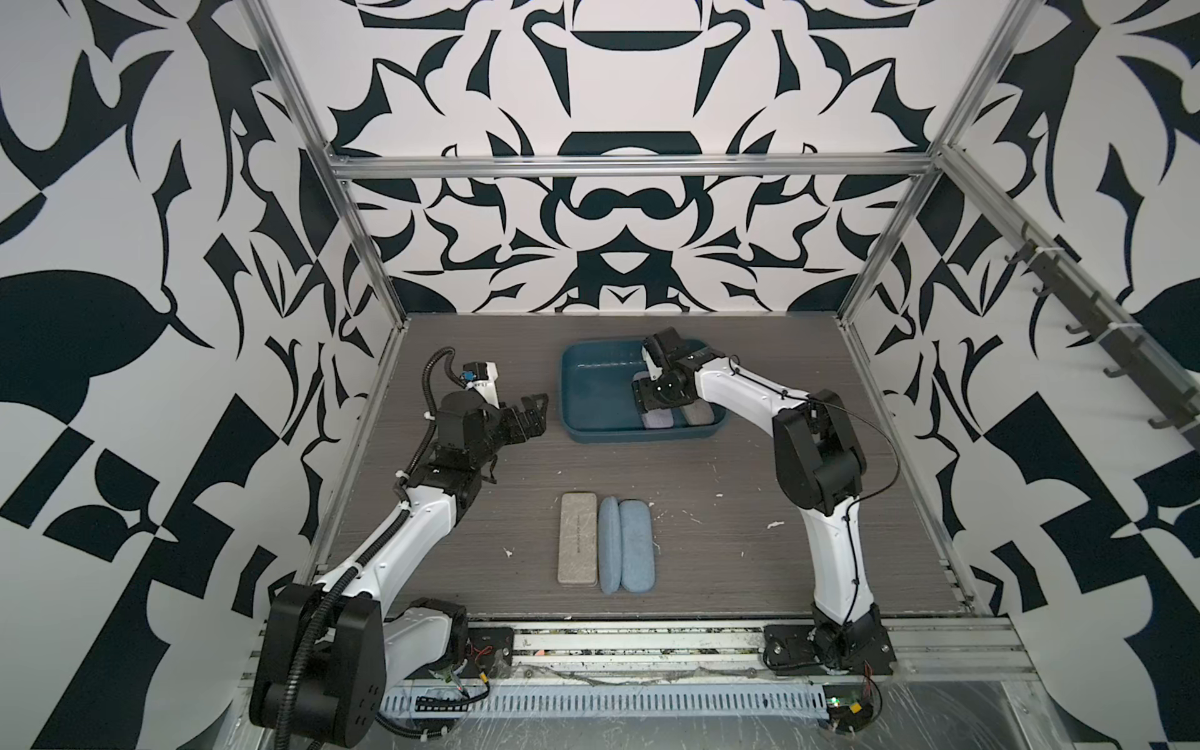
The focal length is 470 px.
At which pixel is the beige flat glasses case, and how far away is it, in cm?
(577, 539), 83.9 cm
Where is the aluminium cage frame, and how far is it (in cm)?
(714, 160), 97.3 cm
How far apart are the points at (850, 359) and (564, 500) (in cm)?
79.8
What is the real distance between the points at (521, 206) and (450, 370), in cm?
48.9
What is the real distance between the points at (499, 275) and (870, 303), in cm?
93.6
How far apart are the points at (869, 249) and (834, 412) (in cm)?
74.2
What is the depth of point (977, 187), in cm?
81.9
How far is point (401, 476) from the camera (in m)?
0.64
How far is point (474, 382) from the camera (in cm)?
73.9
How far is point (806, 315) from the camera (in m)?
1.27
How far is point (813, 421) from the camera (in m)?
0.62
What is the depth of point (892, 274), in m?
1.10
